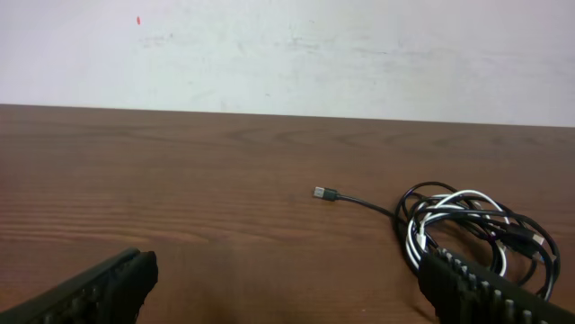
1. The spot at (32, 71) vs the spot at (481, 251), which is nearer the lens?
spot at (481, 251)
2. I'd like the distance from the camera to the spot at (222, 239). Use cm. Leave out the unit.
31.6
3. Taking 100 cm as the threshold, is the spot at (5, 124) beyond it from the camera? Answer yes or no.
No.
